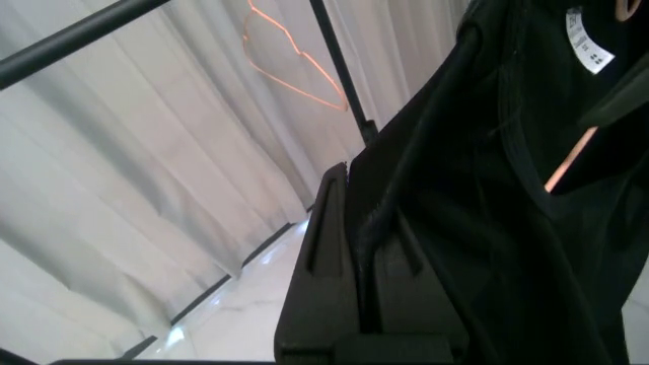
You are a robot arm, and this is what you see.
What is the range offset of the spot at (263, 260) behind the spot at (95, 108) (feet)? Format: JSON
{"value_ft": 1.8}
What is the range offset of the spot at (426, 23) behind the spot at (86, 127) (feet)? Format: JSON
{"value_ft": 1.9}
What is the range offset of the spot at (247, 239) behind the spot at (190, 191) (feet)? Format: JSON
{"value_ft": 0.8}
